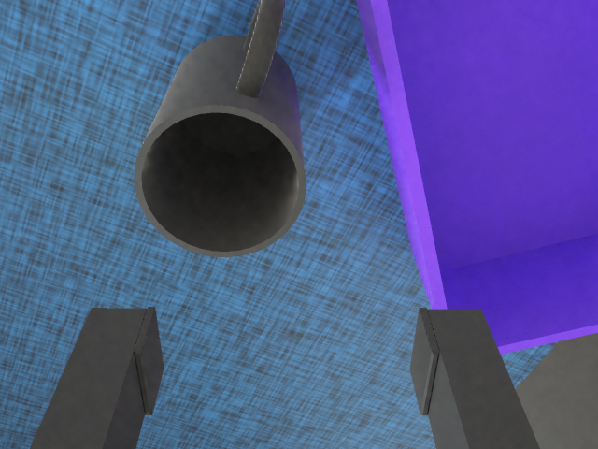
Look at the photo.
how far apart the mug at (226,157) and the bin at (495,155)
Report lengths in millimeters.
156 mm.
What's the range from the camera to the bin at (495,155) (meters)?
0.349 m.
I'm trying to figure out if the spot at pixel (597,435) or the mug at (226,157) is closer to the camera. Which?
The mug at (226,157).
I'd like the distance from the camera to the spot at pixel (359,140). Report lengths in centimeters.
34.5 cm.
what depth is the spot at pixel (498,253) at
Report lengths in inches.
15.2 in.
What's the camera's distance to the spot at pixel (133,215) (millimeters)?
366 mm.
